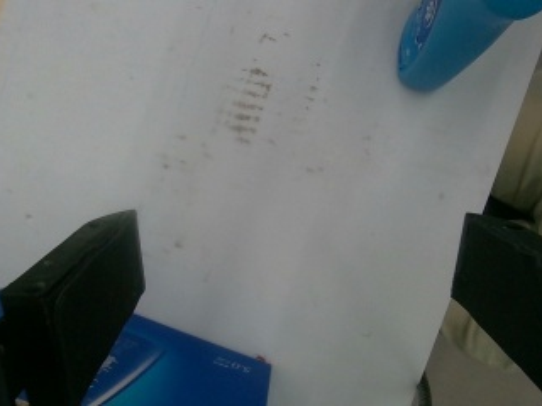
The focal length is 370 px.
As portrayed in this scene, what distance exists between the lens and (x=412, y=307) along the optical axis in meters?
0.343

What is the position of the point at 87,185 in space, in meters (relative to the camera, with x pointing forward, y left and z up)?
(0.355, 0.182, 0.018)

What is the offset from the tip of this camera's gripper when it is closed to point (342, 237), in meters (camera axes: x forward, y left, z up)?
(0.232, -0.060, -0.026)

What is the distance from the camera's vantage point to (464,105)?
1.109 feet

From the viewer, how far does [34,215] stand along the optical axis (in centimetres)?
35.8

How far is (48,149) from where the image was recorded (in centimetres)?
35.6

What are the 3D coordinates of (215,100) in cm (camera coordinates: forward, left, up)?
(34.8, 5.3, 9.8)

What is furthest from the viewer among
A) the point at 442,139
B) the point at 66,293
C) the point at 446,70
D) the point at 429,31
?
the point at 442,139

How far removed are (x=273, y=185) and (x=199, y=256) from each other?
99 mm

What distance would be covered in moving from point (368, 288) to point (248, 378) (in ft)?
0.442

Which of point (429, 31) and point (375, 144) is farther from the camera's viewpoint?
point (375, 144)

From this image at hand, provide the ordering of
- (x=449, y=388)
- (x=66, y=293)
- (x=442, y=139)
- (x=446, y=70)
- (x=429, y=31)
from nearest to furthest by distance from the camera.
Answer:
(x=66, y=293), (x=429, y=31), (x=446, y=70), (x=442, y=139), (x=449, y=388)

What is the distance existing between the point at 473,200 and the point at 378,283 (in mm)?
115

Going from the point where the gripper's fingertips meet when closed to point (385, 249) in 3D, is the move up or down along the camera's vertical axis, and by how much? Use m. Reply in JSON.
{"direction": "down", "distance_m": 0.037}

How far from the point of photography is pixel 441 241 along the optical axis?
341 mm

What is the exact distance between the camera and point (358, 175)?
0.343 m

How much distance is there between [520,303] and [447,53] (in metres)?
0.240

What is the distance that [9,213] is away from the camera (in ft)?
1.177

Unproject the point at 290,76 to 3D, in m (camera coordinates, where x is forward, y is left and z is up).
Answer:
(0.345, -0.018, 0.119)

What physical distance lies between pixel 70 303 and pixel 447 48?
0.916 ft

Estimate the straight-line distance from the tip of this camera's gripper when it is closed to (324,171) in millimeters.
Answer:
238

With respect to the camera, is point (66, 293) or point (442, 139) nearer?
point (66, 293)

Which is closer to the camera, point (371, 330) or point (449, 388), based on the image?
point (371, 330)

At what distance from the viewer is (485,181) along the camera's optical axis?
33.9 centimetres

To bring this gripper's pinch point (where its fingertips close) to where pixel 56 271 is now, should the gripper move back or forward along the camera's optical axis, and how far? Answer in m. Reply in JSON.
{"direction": "back", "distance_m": 0.049}

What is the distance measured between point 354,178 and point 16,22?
1.207 ft

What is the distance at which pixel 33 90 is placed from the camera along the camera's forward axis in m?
0.356
